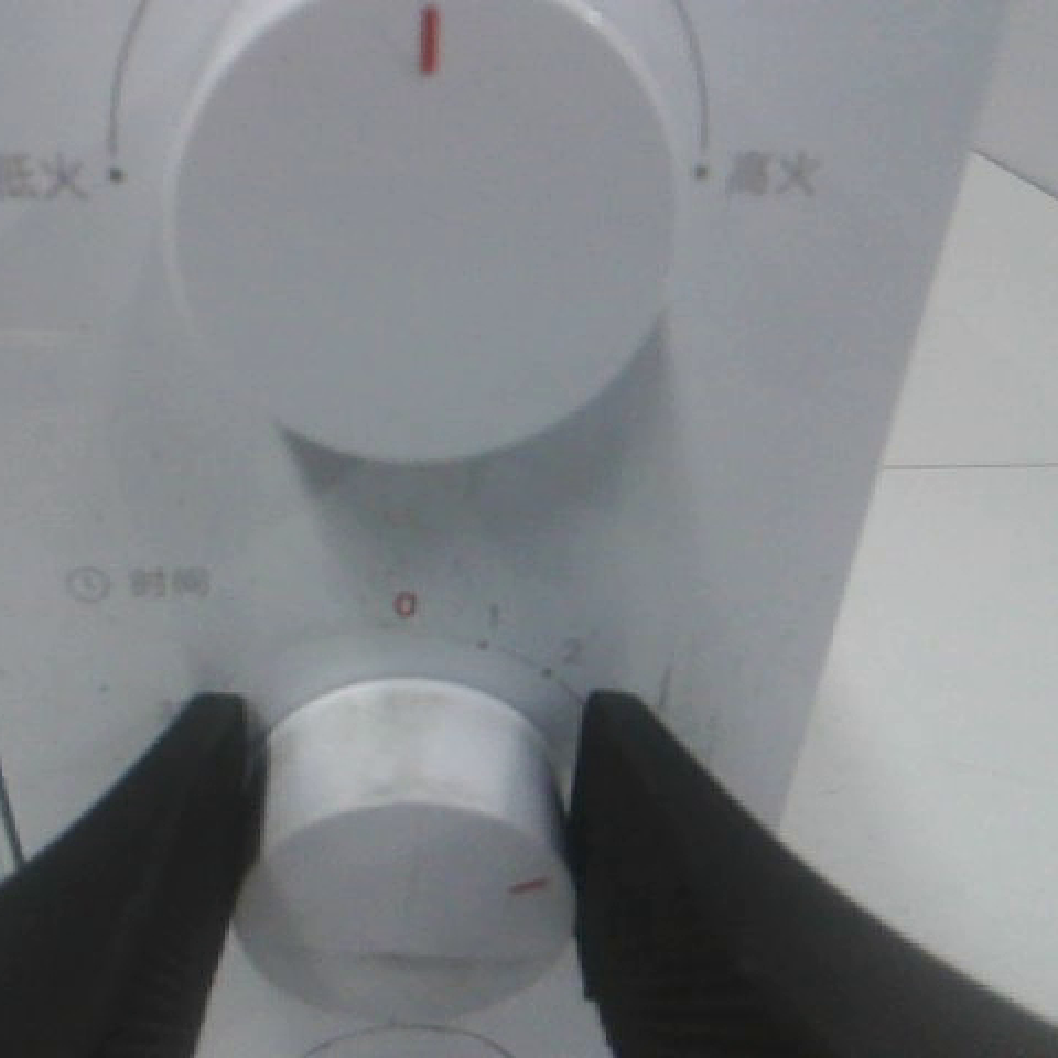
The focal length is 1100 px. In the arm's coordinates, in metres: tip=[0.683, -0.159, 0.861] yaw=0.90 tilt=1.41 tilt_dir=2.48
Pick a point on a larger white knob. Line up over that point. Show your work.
Larger white knob: at (422, 219)
Spot straight below the gripper: (412, 776)
Gap right in the image ≈ 0.000 m
Gap up in the image ≈ -0.013 m (measured in the arm's xy plane; from this camera angle, the point appears above the landing spot)
Image right, in the arm's axes = (cos(yaw), sin(yaw)) = (cos(0.90), sin(0.90)) = (0.622, 0.783)
Image up, in the arm's axes = (-sin(yaw), cos(yaw)) = (-0.783, 0.622)
Move = gap right × image right + gap up × image up = 0.000 × (0.622, 0.783) + (-0.013) × (-0.783, 0.622) = (0.010, -0.008) m
Target = tip + move = (0.683, -0.159) + (0.010, -0.008) = (0.693, -0.167) m
Length of the move = √(0.010² + (-0.008)²) = 0.013 m
Lined up already (within 0.02 m)? 0.013 < 0.02, so yes
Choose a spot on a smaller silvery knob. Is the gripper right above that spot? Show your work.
Smaller silvery knob: at (406, 869)
Spot straight below the gripper: (412, 776)
Gap right in the image ≈ -0.001 m
Gap up in the image ≈ -0.012 m
Image right, in the arm's axes = (cos(yaw), sin(yaw)) = (cos(0.90), sin(0.90)) = (0.622, 0.783)
Image up, in the arm's axes = (-sin(yaw), cos(yaw)) = (-0.783, 0.622)
Move = gap right × image right + gap up × image up = -0.001 × (0.622, 0.783) + (-0.012) × (-0.783, 0.622) = (0.009, -0.008) m
Target = tip + move = (0.683, -0.159) + (0.009, -0.008) = (0.692, -0.167) m
Length of the move = √(0.009² + (-0.008)²) = 0.012 m
Lined up (within 0.02 m)? 0.012 < 0.02, so yes
